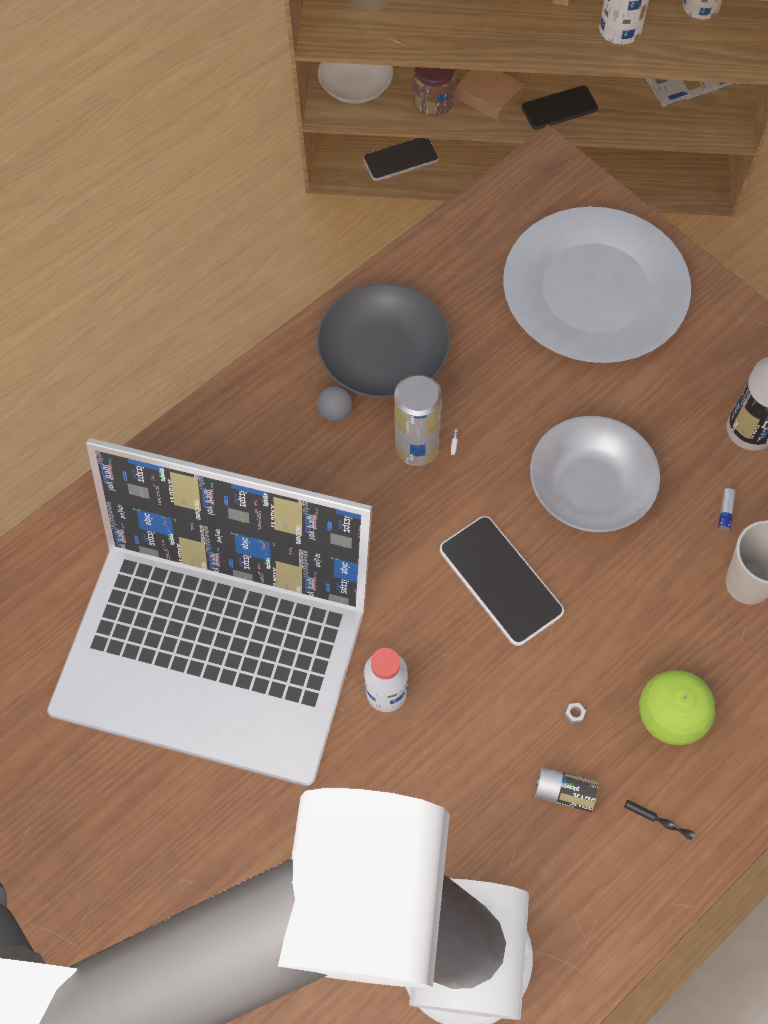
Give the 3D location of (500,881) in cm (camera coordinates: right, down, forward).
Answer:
(12.1, 38.4, 125.6)

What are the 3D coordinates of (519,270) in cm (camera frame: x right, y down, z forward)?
(17.4, -31.1, 155.4)

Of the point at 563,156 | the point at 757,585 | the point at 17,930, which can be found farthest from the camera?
the point at 563,156

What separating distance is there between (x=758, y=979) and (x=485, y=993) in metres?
0.529

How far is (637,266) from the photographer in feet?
5.129

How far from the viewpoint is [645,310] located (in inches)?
60.43

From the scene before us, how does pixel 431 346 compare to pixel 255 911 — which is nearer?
pixel 255 911

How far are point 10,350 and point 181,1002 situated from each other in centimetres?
184.7

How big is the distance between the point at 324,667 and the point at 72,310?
4.455 ft

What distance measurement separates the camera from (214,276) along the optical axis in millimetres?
2462

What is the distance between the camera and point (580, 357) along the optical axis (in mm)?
1496

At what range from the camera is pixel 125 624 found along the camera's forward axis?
53.73 inches

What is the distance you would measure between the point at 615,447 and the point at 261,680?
0.502 metres

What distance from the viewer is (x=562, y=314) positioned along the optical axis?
153.5cm

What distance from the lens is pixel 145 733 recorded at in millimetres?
1313

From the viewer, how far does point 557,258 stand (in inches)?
61.82

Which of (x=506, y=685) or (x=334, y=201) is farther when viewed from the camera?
(x=334, y=201)
